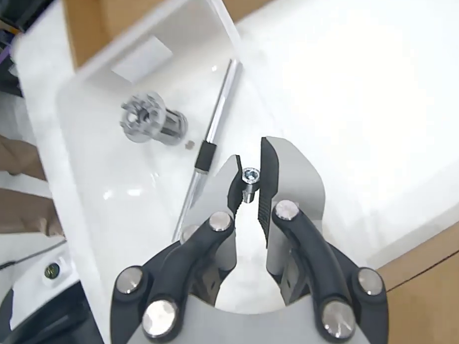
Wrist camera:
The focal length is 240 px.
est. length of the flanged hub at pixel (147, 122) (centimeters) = 7
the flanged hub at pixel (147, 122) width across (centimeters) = 5
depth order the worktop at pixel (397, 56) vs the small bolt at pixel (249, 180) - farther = worktop
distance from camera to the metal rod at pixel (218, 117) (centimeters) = 28
